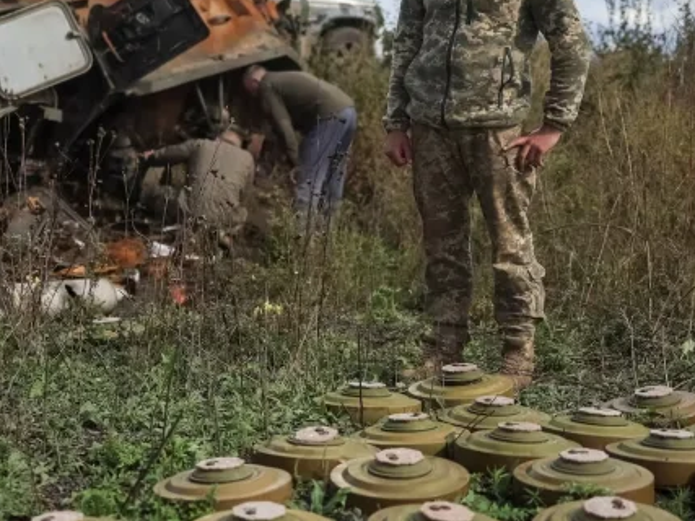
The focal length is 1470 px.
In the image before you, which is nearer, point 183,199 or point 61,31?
point 183,199

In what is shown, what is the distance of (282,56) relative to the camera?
1028cm

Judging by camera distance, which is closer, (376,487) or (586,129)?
(376,487)

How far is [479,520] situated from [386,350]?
2795 mm

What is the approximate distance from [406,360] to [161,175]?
3315mm

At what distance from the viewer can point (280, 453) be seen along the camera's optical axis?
4.72m

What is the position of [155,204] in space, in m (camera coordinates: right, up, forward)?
(-1.22, 0.36, 9.27)

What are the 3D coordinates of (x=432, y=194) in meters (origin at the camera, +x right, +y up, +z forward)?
(0.35, 0.27, 6.16)

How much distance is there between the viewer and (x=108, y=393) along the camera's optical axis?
568cm

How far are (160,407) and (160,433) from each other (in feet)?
1.06

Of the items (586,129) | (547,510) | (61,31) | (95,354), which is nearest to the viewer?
(547,510)

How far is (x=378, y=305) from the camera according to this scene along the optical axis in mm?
7981

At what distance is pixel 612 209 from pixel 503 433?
329 centimetres

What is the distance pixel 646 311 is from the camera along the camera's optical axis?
701cm

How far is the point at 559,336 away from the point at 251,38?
4.07 m

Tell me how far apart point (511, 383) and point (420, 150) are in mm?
1056

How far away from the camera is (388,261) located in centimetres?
886

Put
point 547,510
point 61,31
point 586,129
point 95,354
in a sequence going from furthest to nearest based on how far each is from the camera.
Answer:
point 586,129
point 61,31
point 95,354
point 547,510

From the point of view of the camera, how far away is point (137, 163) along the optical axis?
9278 mm

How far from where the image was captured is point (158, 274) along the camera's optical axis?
23.1 ft

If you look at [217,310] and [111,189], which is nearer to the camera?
[217,310]

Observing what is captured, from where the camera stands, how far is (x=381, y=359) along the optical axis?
21.7ft

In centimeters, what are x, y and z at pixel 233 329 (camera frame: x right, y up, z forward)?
(-51, -31, 652)
